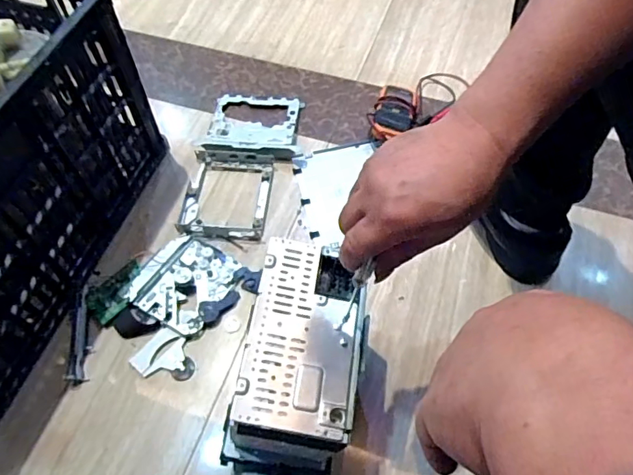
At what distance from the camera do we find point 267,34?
992mm

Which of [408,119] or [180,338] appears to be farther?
[408,119]

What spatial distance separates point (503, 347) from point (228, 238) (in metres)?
0.60

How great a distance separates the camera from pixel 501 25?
990 mm

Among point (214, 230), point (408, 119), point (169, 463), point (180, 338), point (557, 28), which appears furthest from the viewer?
point (408, 119)

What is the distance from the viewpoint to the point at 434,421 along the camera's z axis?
194 millimetres

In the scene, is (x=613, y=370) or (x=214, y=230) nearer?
(x=613, y=370)

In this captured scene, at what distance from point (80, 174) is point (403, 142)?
48.4 cm

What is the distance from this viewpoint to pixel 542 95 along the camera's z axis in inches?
11.94

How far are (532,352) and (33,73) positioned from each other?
550 millimetres

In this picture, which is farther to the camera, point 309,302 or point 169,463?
point 169,463

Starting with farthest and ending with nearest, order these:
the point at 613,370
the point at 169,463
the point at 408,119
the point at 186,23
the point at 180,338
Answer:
the point at 186,23
the point at 408,119
the point at 180,338
the point at 169,463
the point at 613,370

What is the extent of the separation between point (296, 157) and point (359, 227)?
488 mm

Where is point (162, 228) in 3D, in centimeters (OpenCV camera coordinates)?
(-22.9, -1.4, 75.0)

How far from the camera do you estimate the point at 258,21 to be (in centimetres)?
100.8

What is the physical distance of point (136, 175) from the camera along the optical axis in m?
0.78

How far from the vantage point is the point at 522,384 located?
0.15m

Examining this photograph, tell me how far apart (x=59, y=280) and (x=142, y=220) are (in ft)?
0.50

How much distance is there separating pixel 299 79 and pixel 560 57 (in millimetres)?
663

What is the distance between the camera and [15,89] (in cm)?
50.4

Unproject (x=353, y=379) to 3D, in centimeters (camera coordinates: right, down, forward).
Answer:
(3.3, 12.6, 44.7)

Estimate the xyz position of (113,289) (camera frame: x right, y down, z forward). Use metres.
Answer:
(-0.280, 0.072, 0.695)

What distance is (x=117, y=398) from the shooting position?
63.1 centimetres
